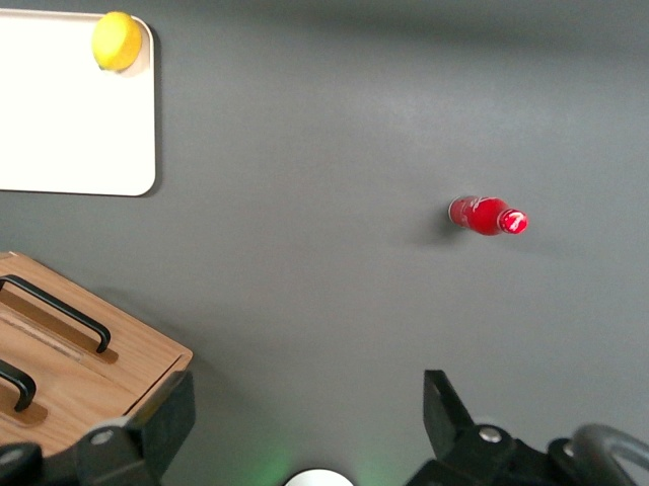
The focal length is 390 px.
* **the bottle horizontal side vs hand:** right
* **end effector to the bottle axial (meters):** 0.331
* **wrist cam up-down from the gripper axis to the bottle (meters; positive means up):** 0.044
